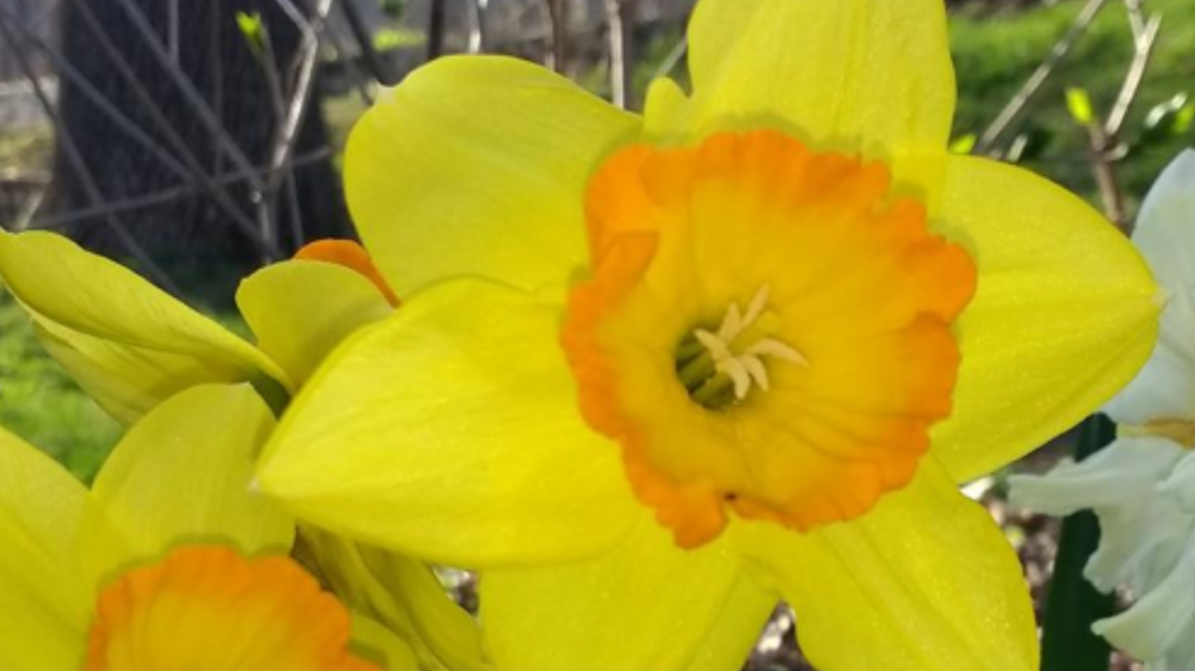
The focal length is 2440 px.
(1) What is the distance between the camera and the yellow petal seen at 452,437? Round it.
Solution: 10 inches
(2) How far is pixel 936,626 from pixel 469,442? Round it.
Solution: 2 inches
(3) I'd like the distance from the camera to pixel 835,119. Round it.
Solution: 11 inches
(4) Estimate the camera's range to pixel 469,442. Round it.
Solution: 10 inches
